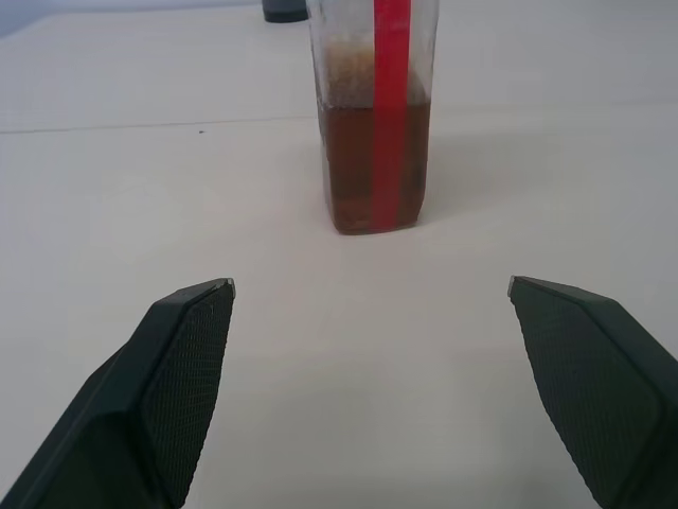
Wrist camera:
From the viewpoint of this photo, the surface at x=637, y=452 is 2.4 in away.
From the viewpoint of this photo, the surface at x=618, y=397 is 2.6 in away.
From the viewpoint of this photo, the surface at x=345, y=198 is 7.1 in away.
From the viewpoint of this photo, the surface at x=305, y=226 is 7.8 in away.
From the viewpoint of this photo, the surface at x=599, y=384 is 2.7 in away.
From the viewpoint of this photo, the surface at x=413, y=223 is 7.5 in away.
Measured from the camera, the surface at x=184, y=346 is 2.8 in away.
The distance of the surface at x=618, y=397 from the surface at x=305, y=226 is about 5.9 in.
